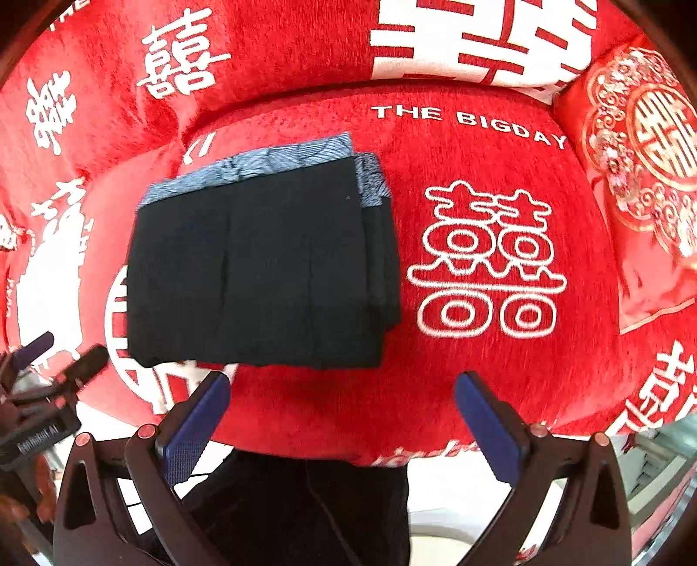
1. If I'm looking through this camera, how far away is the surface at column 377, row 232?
Around 21.7 centimeters
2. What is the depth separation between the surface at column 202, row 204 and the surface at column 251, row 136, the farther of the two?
Around 10.6 centimeters
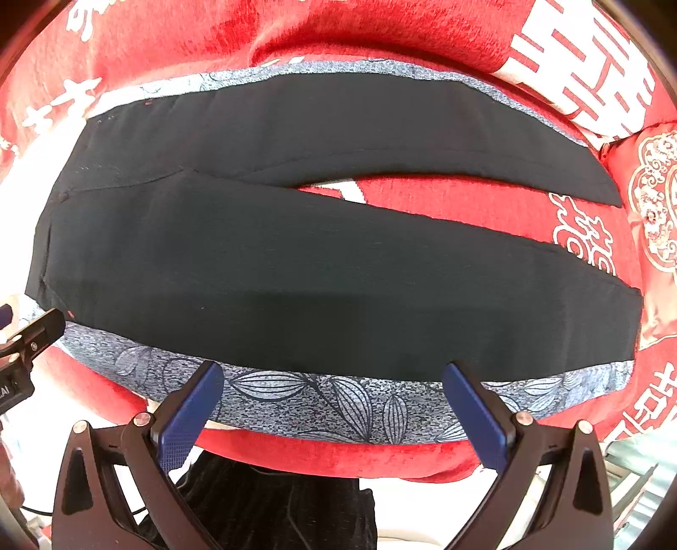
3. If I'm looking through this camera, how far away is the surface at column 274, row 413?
Around 13.0 centimeters
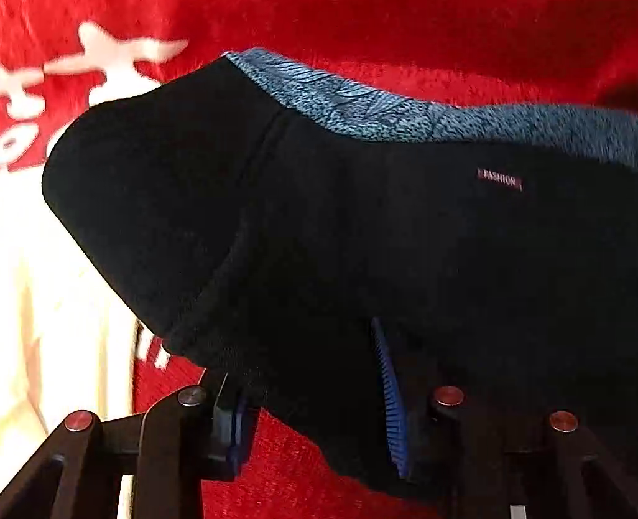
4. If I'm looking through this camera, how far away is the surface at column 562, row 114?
Around 16.0 centimeters
